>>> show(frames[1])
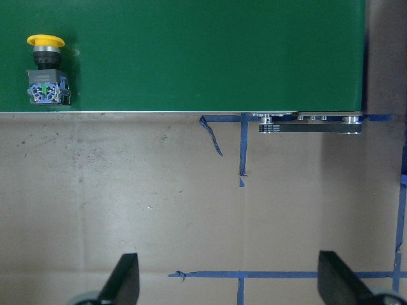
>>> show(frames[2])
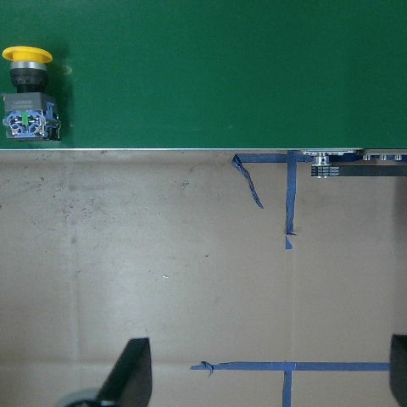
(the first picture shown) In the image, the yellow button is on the left.
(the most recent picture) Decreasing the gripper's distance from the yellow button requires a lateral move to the left.
